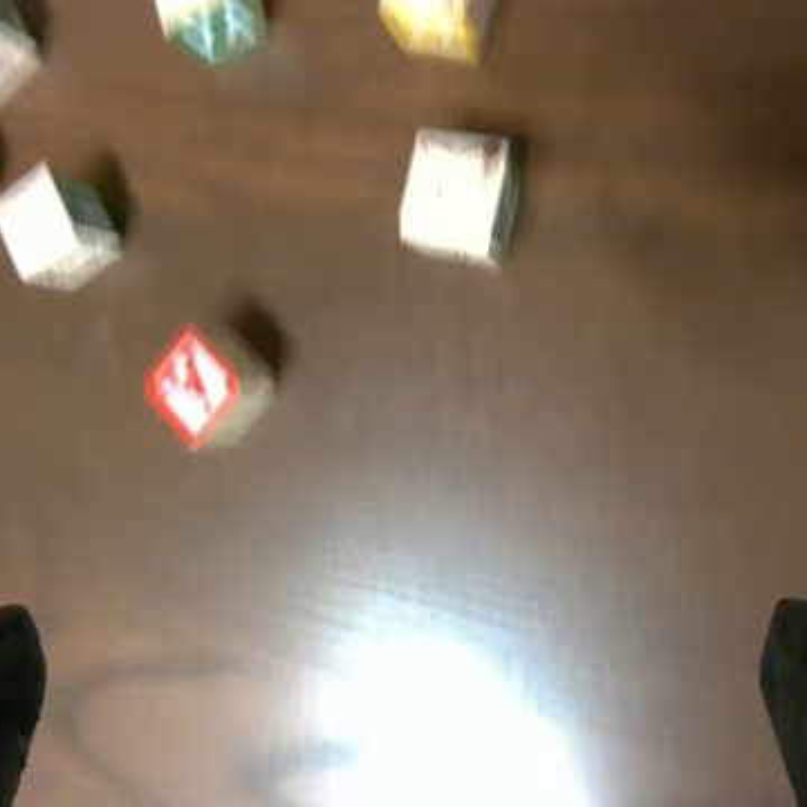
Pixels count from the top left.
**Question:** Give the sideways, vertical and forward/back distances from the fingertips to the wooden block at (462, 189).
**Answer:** 22 mm to the right / 37 mm up / 163 mm forward

